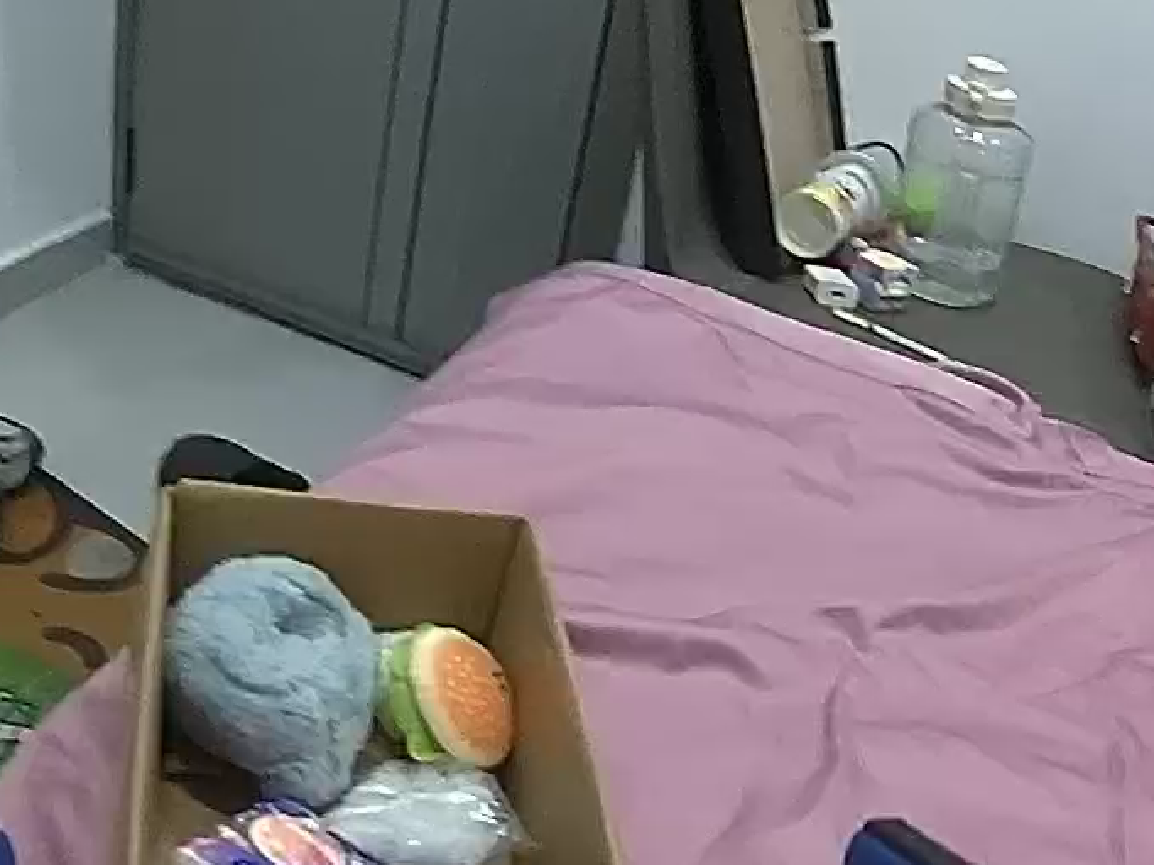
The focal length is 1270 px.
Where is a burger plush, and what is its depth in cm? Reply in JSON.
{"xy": [450, 700], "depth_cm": 49.6}
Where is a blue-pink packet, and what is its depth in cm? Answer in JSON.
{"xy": [272, 855], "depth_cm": 43.8}
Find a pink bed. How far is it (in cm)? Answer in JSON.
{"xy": [957, 624], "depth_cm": 65.0}
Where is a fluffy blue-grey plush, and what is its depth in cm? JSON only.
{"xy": [264, 674], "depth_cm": 46.5}
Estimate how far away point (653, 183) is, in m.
0.982
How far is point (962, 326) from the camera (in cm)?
106.6
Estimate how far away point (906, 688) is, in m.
0.610
